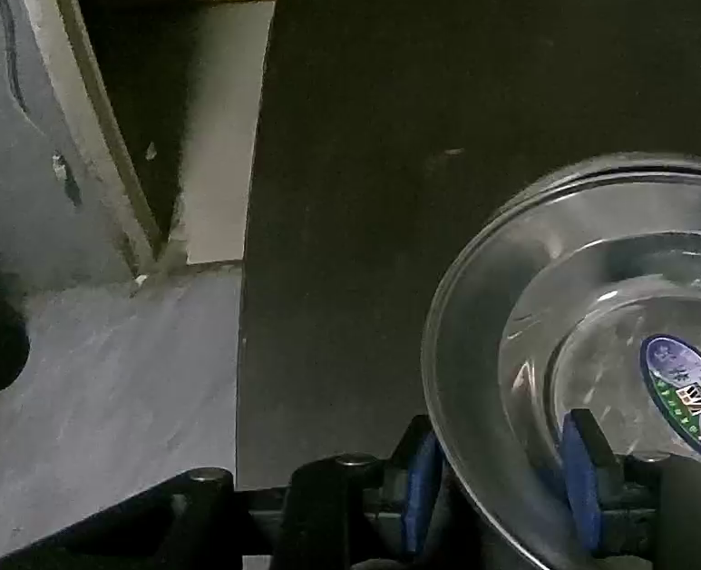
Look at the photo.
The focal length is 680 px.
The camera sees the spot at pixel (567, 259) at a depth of 19.8 cm.
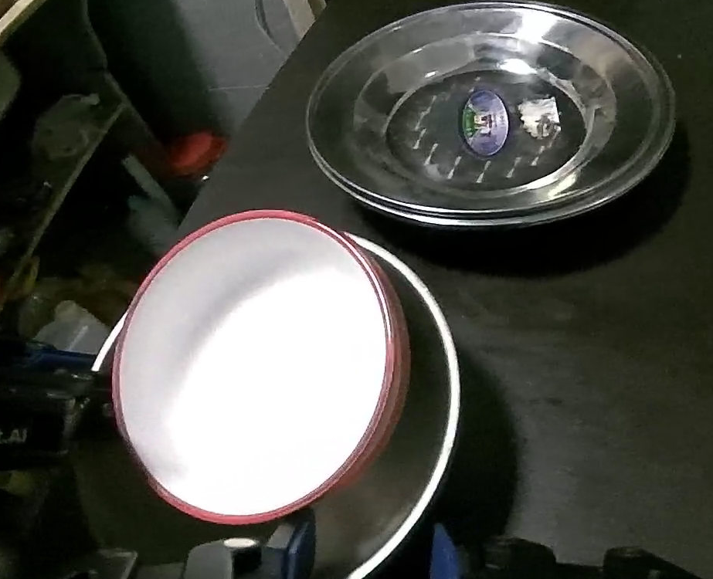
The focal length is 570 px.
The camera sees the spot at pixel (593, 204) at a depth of 19.3 cm.
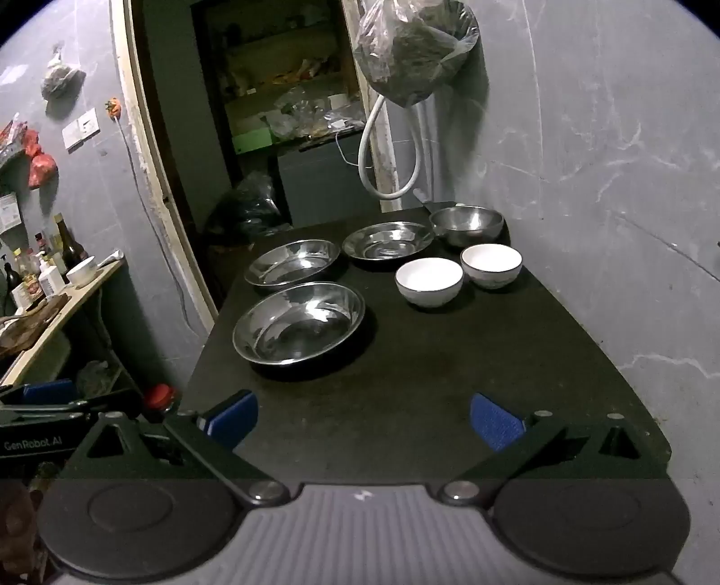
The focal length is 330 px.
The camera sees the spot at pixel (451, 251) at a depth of 54.1 cm.
